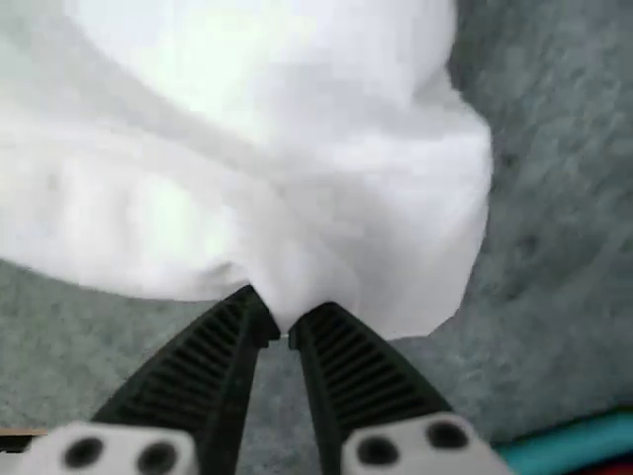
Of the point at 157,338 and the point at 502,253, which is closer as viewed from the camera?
the point at 502,253

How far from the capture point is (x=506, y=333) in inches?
6.54

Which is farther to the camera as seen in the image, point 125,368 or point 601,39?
point 125,368

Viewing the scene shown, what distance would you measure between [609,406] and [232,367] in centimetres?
16.5

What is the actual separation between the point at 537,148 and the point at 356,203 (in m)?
0.05

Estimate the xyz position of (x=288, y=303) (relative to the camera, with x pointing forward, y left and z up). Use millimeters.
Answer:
(125, 6, -20)

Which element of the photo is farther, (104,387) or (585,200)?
(104,387)

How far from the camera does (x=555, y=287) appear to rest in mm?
153

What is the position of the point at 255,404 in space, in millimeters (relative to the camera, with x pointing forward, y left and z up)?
(203, 25, -77)

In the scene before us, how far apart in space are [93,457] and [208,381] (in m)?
0.03

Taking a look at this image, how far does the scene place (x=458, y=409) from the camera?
0.625ft

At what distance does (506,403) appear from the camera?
0.19 m

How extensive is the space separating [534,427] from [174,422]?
168 mm

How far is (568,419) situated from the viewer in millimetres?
186

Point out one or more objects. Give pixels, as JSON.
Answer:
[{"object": "white shirt", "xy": [247, 168]}]

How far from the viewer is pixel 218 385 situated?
0.09 m

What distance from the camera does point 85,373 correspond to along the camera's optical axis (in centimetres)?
20.3

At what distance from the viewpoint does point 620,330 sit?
0.16 metres
